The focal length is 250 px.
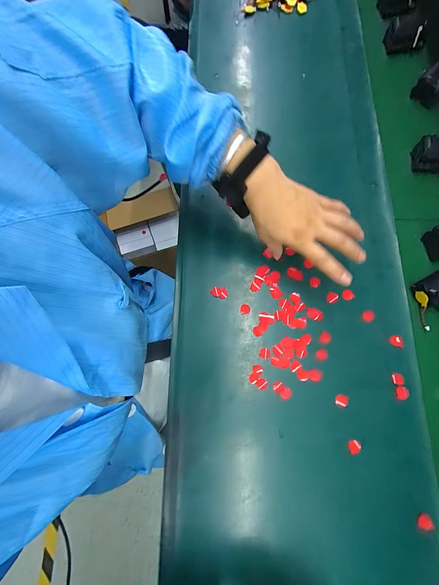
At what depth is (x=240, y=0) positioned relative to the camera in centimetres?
60.0

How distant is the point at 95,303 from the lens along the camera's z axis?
0.244m

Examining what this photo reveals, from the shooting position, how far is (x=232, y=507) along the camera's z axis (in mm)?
330

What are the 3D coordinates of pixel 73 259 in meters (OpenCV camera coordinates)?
(-0.125, -0.028, 0.216)

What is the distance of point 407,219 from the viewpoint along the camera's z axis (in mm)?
430

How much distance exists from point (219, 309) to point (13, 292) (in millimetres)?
266

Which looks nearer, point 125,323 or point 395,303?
point 125,323

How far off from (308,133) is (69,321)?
1.833 ft

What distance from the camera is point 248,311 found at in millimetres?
393

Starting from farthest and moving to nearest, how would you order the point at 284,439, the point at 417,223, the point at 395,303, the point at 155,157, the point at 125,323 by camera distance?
1. the point at 417,223
2. the point at 395,303
3. the point at 284,439
4. the point at 155,157
5. the point at 125,323

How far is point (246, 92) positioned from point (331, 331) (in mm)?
487

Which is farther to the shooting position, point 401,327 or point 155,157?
point 401,327

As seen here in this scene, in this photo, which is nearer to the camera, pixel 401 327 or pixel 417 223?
pixel 401 327

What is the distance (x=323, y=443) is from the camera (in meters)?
0.347

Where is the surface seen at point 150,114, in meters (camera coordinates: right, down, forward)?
(-0.072, -0.186, 0.264)

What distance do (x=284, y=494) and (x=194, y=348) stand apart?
0.229m

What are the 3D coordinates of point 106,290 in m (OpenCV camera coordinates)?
(-0.112, -0.002, 0.250)

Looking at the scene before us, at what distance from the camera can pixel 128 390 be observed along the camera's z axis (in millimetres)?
288

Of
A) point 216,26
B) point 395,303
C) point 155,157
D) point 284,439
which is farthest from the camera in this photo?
point 216,26

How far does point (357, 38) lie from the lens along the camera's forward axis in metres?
0.492

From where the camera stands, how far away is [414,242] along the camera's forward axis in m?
0.420

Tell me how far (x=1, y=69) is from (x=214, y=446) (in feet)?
1.395

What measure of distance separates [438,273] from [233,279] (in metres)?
0.323
